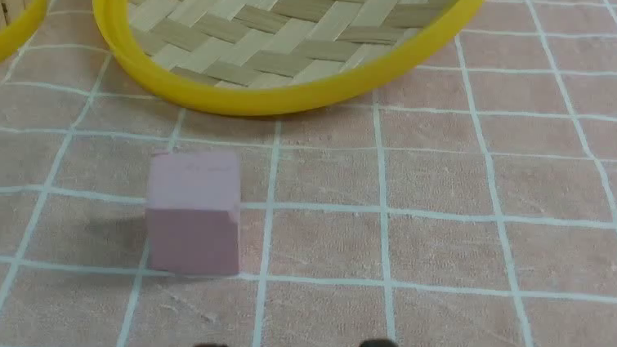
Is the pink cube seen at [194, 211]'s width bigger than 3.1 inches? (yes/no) No
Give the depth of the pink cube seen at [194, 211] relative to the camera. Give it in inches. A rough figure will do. 10 inches
